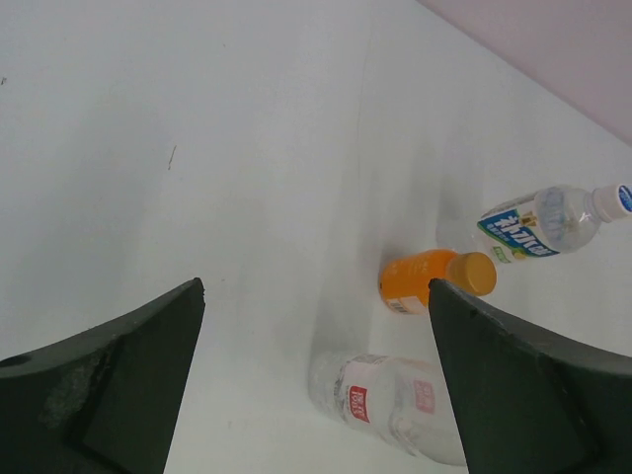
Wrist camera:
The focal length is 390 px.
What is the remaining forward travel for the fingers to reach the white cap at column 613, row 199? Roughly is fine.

It's 15 cm.

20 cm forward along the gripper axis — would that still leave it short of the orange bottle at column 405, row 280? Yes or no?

No

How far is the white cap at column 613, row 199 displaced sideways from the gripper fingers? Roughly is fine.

Probably 26 cm to the right.

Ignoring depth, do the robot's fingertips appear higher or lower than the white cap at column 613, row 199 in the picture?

In the picture, the robot's fingertips appear lower than the white cap at column 613, row 199.

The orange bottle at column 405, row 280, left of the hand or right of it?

Confirmed: right.

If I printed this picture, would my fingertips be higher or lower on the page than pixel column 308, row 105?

In the picture, the fingertips appear lower than pixel column 308, row 105.

